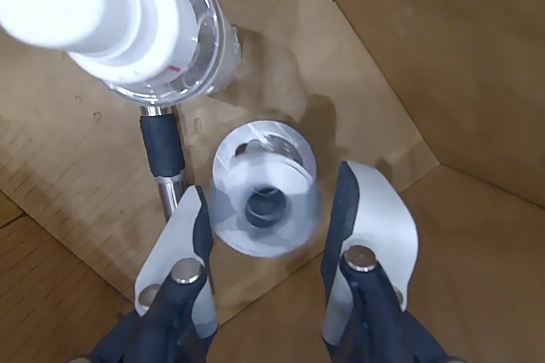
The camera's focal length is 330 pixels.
[request] Give a pixel on the cardboard box, and its distance along the optical axis in cm.
[reply] (466, 21), 9.1 centimeters
[request] Do you have the small round silvery spool in sight? True or false?
[reply] True.
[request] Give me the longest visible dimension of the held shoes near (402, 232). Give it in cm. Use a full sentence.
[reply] I don't see the held shoes anywhere in the frame.
